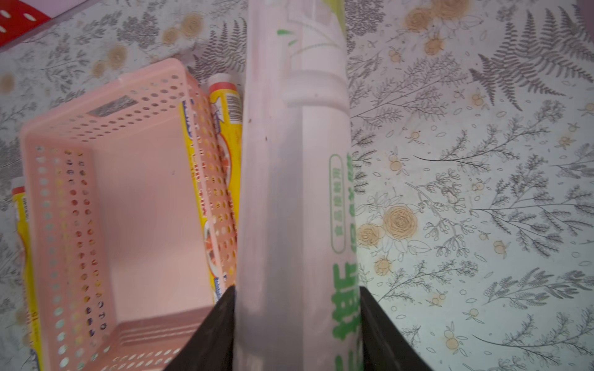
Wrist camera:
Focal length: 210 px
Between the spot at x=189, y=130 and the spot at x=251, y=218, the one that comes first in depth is the spot at x=251, y=218.
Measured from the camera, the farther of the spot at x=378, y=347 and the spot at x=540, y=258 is the spot at x=540, y=258.
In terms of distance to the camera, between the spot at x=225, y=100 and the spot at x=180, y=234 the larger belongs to the spot at x=180, y=234.
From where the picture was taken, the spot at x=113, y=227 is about 33.9 centimetres away.
